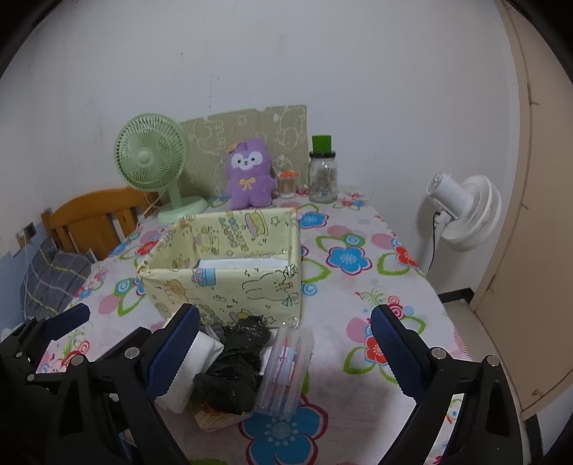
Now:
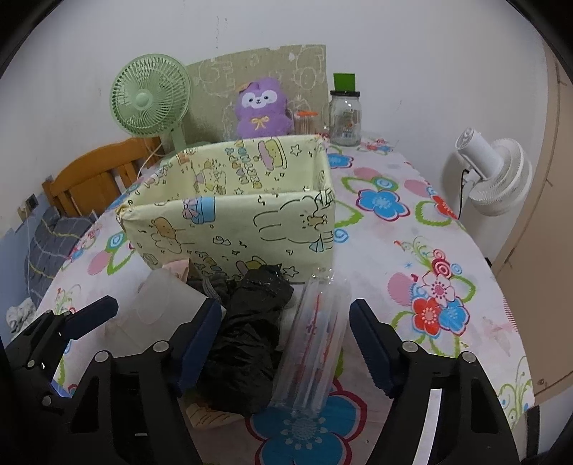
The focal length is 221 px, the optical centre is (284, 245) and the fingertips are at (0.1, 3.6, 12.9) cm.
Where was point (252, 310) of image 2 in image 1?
[242, 346]
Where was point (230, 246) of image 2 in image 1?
[225, 302]
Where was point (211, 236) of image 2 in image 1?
[211, 295]
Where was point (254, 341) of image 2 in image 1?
[244, 365]
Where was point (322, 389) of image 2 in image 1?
[291, 399]
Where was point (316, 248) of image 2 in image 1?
[286, 303]
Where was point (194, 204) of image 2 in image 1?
[200, 273]
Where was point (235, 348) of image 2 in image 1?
[231, 369]
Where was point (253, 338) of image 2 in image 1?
[243, 364]
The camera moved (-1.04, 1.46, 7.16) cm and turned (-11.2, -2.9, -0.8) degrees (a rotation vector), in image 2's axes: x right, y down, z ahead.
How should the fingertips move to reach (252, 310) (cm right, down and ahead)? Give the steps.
In image 1: (242, 346)
Lens distortion: too large to triangulate
Depth by eye ≈ 13.7 cm
Right of the camera ≈ -2.1 cm
Down from the camera ≈ 4.2 cm
Offset = (right, down, depth) − fingertips = (-2.1, 4.2, 13.7) − (0.1, 3.6, 12.9) = (-2.2, 0.6, 0.8) cm
Would the fingertips close on that exact spot? maybe
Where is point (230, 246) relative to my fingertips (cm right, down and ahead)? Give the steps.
In image 1: (225, 302)
Lens distortion: too large to triangulate
Depth by eye ≈ 17.3 cm
Right of the camera = (x − centre x) × depth / focal length = (230 − 284) × 17.3 / 221 = -4.2 cm
Down from the camera = (y − centre y) × depth / focal length = (246 − 245) × 17.3 / 221 = 0.1 cm
Offset = (right, down, depth) − fingertips = (-4.2, 0.1, 17.3) − (0.1, 3.6, 12.9) = (-4.3, -3.5, 4.4) cm
Would the fingertips close on that exact spot? no
